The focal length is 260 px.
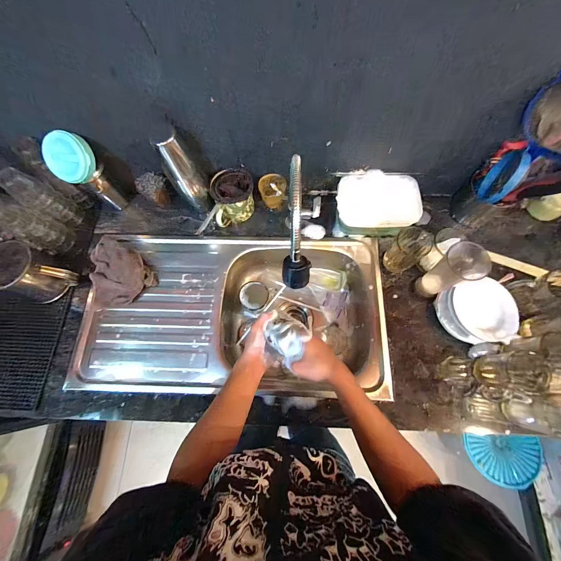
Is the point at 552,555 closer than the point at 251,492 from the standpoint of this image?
No

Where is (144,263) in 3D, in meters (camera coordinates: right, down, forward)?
(-0.350, -0.044, 0.676)

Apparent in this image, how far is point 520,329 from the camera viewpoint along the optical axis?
2.006 feet

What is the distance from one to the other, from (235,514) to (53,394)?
1.925 feet

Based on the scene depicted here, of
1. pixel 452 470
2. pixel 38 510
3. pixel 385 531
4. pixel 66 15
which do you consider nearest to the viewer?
pixel 385 531

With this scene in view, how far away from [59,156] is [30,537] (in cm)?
133.3

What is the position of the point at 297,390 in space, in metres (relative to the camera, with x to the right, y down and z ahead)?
(0.037, 0.248, 0.592)

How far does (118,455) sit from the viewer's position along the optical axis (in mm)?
1270

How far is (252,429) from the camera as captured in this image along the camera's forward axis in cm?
66.8

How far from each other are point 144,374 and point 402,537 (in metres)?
0.580

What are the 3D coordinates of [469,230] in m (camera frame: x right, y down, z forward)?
(0.531, -0.142, 0.741)

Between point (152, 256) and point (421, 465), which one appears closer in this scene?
point (421, 465)

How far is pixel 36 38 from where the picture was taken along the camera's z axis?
460 millimetres

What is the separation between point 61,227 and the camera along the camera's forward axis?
658 millimetres

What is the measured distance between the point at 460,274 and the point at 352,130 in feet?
1.387

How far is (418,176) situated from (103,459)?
171.5cm

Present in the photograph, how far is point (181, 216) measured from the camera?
766 mm

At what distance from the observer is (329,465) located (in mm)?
421

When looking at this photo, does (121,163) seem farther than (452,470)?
No

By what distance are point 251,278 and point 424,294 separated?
1.499 feet

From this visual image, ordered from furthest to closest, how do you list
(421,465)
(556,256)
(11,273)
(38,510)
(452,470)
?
1. (452,470)
2. (38,510)
3. (556,256)
4. (11,273)
5. (421,465)

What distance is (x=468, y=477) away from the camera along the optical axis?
1.167m

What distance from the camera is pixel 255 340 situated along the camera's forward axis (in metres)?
0.528
